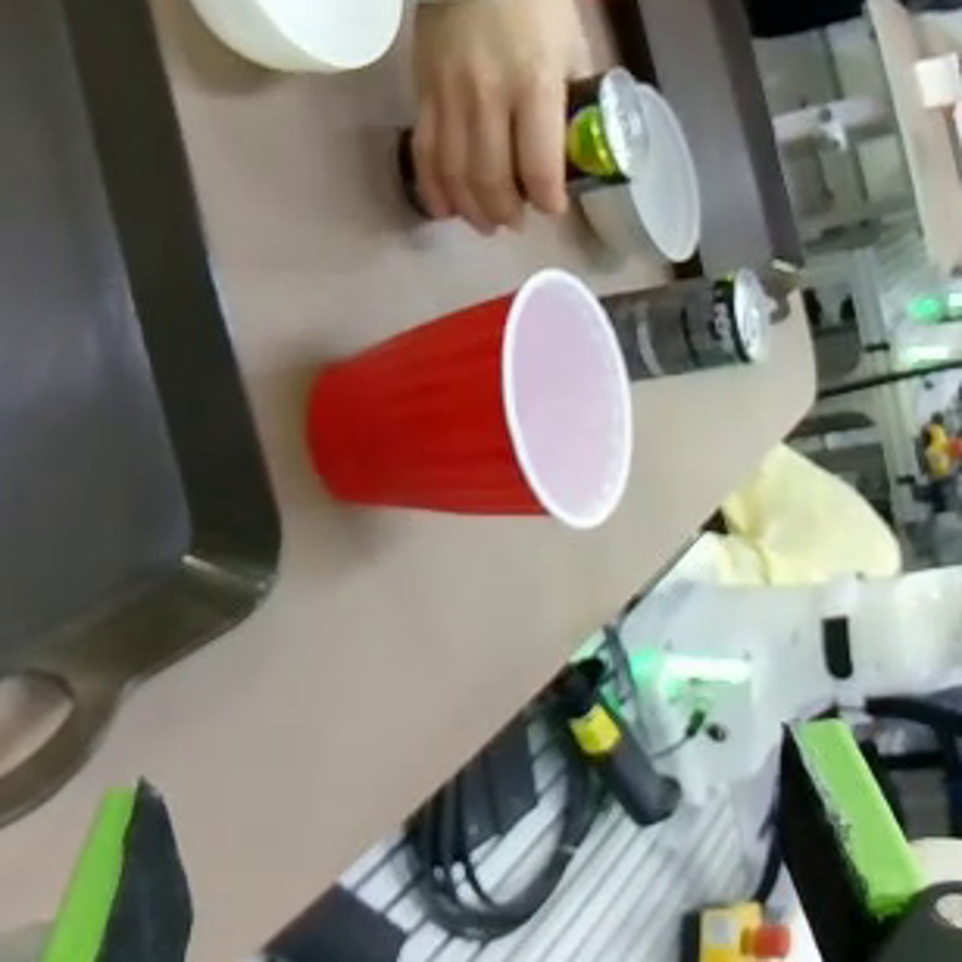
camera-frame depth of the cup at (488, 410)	39.0 cm.
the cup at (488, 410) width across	7.7 cm.
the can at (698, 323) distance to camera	58.7 cm.
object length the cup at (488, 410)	12.6 cm.
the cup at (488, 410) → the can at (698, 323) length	23.4 cm.
